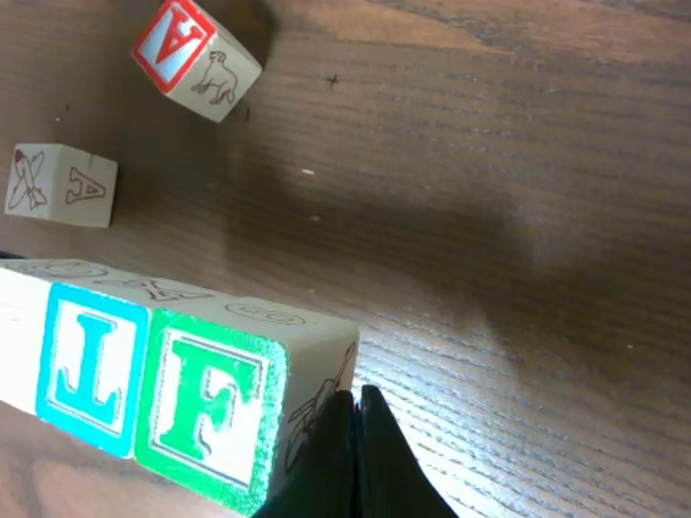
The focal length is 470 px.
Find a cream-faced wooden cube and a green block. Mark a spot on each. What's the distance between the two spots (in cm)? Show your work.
Cream-faced wooden cube: at (64, 179), depth ≈ 18.6 cm
Green block: at (218, 367), depth ≈ 7.8 cm
Gap across the image ≈ 10.4 cm
Depth gap = 18.6 - 7.8 = 10.8 cm
Straight-line distance = √(gap across the image² + depth gap²) = √(10.4² + 10.8²) = 15.0 cm
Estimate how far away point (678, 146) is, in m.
0.128
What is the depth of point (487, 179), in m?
0.148
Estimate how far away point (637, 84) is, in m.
0.134
